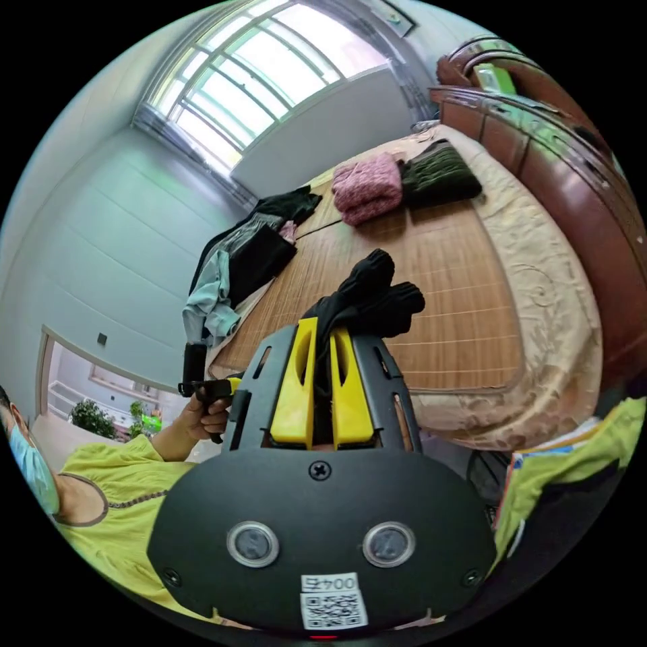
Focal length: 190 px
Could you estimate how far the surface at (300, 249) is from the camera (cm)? 100.1
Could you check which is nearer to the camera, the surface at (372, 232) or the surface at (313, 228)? surface at (372, 232)
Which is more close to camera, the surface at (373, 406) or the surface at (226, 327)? surface at (373, 406)
